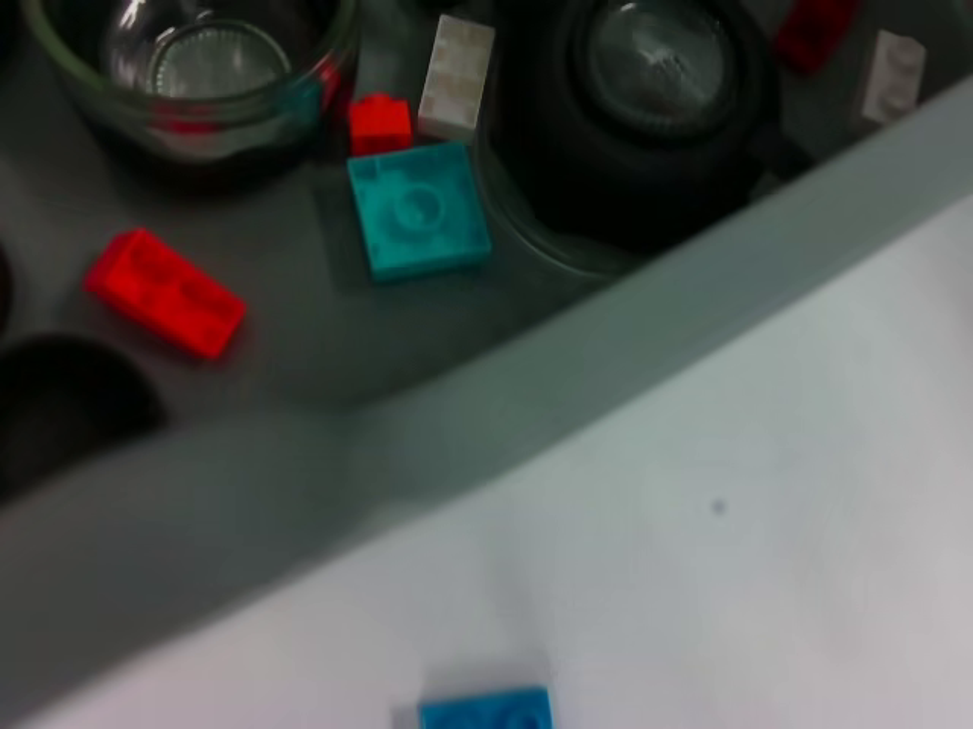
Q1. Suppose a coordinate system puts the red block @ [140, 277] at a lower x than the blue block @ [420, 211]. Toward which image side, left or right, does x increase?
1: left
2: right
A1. 2: right

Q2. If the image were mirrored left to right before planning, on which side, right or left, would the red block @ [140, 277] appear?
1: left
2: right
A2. 2: right

